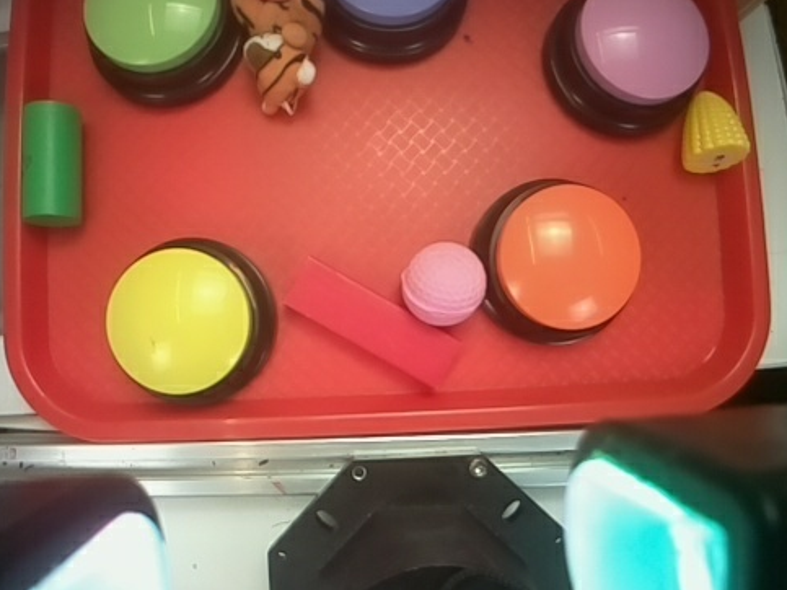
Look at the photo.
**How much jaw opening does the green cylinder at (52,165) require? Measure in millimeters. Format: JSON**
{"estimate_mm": 29}

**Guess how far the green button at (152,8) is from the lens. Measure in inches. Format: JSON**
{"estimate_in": 10.1}

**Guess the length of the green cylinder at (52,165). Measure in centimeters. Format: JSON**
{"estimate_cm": 6.3}

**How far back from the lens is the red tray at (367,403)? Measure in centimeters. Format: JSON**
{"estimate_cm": 28.0}

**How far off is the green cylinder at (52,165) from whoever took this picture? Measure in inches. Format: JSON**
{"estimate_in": 10.3}

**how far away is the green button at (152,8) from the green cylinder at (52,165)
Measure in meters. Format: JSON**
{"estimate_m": 0.092}

